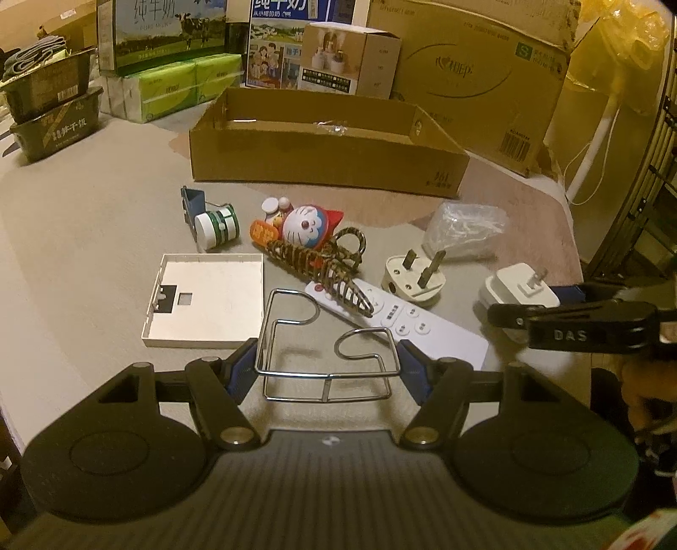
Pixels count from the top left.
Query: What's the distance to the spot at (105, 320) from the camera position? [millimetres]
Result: It's about 198 millimetres away.
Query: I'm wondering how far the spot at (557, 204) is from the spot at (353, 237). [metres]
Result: That's roughly 0.433 metres.
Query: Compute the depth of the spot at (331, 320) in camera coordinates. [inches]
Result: The camera is 9.3 inches from the spot at (331, 320).
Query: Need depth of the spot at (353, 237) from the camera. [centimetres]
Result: About 30.8 centimetres.
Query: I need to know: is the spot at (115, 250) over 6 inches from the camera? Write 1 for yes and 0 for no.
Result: 1
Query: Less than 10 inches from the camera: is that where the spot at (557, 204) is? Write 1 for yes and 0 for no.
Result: 0
